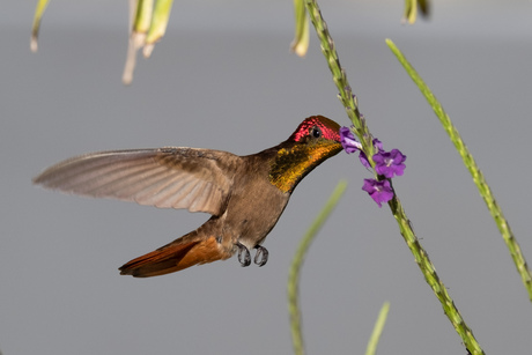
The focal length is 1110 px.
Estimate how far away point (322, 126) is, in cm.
29.5
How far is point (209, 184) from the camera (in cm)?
32.7
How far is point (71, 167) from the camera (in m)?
0.298
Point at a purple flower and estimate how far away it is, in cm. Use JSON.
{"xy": [378, 191], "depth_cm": 29.0}
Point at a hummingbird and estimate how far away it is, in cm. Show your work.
Position in the image: (202, 190)
Edges: (34, 183), (341, 148)
Apparent span = sqrt((341 - 34)**2 + (183 - 148)**2) = 309 px
True span ~ 8.9 cm
Distance from the camera = focal length * true span / apparent span = 1110 * 8.9 / 309 = 32.0 cm
